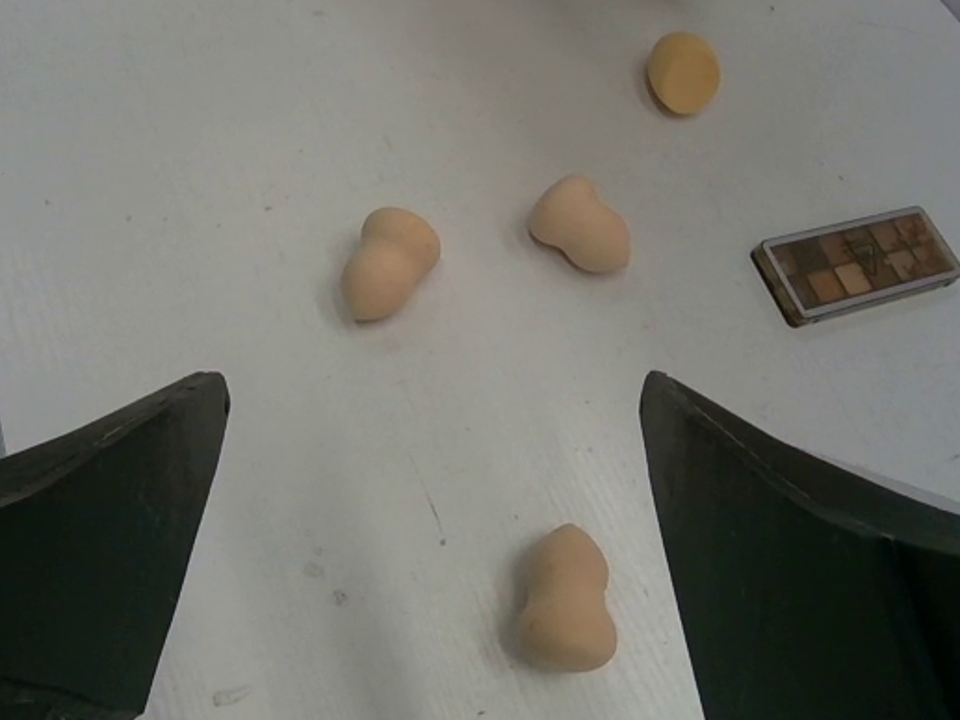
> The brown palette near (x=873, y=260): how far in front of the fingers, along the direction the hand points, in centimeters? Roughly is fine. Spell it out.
Twenty-one centimetres.
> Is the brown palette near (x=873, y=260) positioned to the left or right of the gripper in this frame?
Right.
